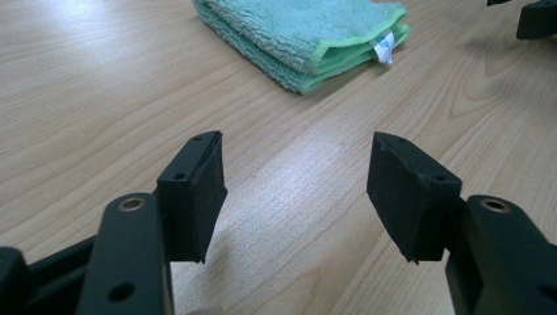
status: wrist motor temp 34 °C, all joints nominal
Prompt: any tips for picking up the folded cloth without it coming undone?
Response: Pinch all the layers together, lift slowly

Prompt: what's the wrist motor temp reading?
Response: 34 °C

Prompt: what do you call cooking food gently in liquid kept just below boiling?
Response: Simmering

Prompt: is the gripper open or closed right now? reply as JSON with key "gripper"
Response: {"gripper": "open"}

Prompt: how far away is the spot at (59, 271) from the camera in this shot
[millimetres]
Response: 60 millimeters

Prompt: Give me the depth of the spot at (167, 91). [millimetres]
Response: 174 millimeters

Prompt: What distance separates the towel at (309, 33) from the camera (millimetres)?
Response: 180 millimeters

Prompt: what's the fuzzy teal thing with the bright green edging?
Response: It's a folded cloth, like a small towel.

